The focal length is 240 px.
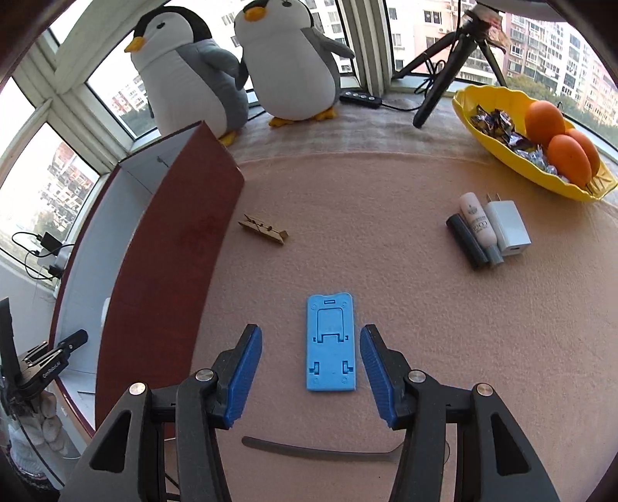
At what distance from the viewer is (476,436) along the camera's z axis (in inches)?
1.75

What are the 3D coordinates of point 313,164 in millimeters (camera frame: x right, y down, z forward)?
(4, -122, 261)

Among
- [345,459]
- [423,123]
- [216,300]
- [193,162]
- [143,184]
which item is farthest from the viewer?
[143,184]

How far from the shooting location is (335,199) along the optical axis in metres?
0.233

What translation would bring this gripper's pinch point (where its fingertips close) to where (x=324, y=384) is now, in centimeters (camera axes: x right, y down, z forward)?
(0.9, 4.9, 3.1)

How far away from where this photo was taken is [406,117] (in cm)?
26.4

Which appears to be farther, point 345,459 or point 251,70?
point 251,70

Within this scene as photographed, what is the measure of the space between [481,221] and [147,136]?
753 millimetres

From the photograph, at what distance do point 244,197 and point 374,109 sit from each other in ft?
0.763

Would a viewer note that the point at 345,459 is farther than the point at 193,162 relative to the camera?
No

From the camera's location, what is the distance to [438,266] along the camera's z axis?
18.0 centimetres

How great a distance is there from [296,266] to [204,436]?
17.2cm

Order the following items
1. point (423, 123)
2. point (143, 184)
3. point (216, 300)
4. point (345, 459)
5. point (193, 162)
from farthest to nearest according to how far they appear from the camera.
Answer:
point (143, 184) > point (423, 123) > point (216, 300) > point (193, 162) > point (345, 459)

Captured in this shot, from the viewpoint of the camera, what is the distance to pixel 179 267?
188 millimetres

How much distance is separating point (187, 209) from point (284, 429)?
0.206 meters

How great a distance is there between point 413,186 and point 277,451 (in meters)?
0.275

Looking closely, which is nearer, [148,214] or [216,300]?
[148,214]

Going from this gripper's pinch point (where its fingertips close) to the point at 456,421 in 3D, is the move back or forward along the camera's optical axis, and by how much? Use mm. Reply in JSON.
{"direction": "back", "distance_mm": 70}

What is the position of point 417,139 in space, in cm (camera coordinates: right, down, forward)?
(13.3, -16.0, 24.3)

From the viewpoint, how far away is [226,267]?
23.3 centimetres

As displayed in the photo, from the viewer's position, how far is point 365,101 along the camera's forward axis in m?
0.289

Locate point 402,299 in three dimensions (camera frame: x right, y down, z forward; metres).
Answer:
(0.073, 0.024, 0.178)

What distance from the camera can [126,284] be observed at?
0.443 feet

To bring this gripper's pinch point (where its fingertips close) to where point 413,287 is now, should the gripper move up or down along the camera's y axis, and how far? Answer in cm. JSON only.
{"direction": "up", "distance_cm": 2.1}

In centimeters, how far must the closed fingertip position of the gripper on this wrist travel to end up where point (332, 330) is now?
5.2

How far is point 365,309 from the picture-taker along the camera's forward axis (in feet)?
0.600

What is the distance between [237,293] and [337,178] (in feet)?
0.517
